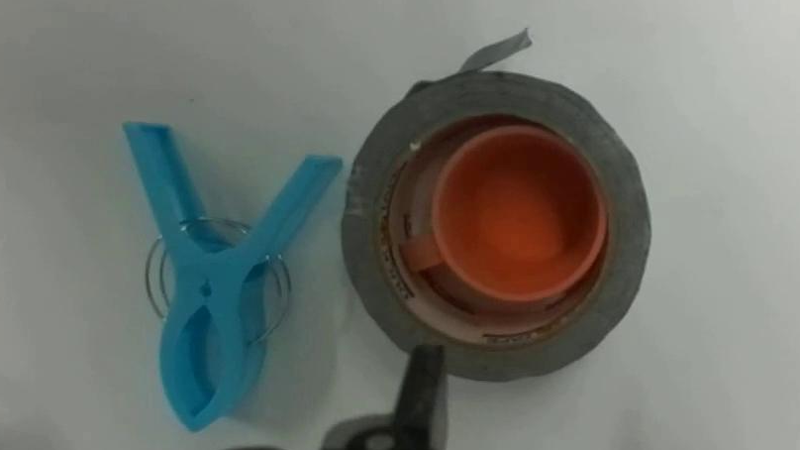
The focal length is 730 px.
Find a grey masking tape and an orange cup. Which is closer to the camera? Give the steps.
Grey masking tape: pixel (475, 96), depth ≈ 22.4 cm
Orange cup: pixel (515, 235), depth ≈ 27.3 cm
Depths: 22.4 < 27.3
Closer: grey masking tape
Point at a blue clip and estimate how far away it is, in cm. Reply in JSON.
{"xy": [215, 306], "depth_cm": 27.9}
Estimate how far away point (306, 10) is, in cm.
27.7
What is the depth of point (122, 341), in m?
0.31
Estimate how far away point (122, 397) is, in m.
0.32
